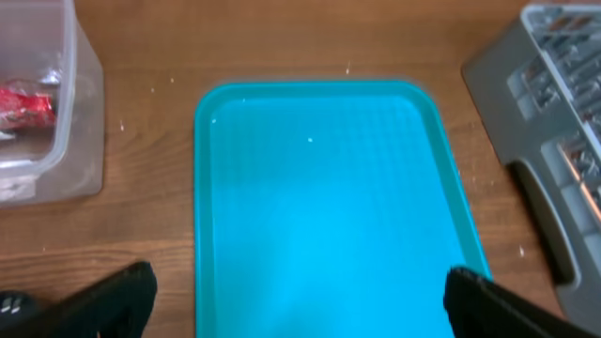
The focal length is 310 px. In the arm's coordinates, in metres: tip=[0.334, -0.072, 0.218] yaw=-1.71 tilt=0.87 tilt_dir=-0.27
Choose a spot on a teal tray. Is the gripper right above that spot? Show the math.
Teal tray: pixel (334, 228)
Where the gripper would land: (264, 290)
Error right in the image ≈ 0.072 m
Error up in the image ≈ 0.064 m
Image right, in the arm's axes = (cos(yaw), sin(yaw)) = (cos(-1.71), sin(-1.71)) = (-0.139, -0.990)
Image up, in the arm's axes = (-sin(yaw), cos(yaw)) = (0.990, -0.139)
Move = error right * image right + error up * image up = 0.072 * (-0.139, -0.990) + 0.064 * (0.990, -0.139) = (0.053, -0.080) m
Target = tip + move = (0.334, -0.072) + (0.053, -0.080) = (0.387, -0.152) m
Distance to move = sqrt(0.053^2 + (-0.080)^2) = 0.096 m
Lined up (within 0.02 m)? 0.096 >= 0.02, so no
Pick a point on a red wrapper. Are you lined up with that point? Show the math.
Red wrapper: pixel (25, 109)
Where the gripper would land: (264, 290)
Error right in the image ≈ -0.221 m
Error up in the image ≈ 0.144 m
Image right, in the arm's axes = (cos(yaw), sin(yaw)) = (cos(-1.71), sin(-1.71)) = (-0.139, -0.990)
Image up, in the arm's axes = (-sin(yaw), cos(yaw)) = (0.990, -0.139)
Move = error right * image right + error up * image up = -0.221 * (-0.139, -0.990) + 0.144 * (0.990, -0.139) = (0.173, 0.199) m
Target = tip + move = (0.334, -0.072) + (0.173, 0.199) = (0.507, 0.127) m
Distance to move = sqrt(0.173^2 + 0.199^2) = 0.264 m
Lined up (within 0.02 m)? 0.264 >= 0.02, so no
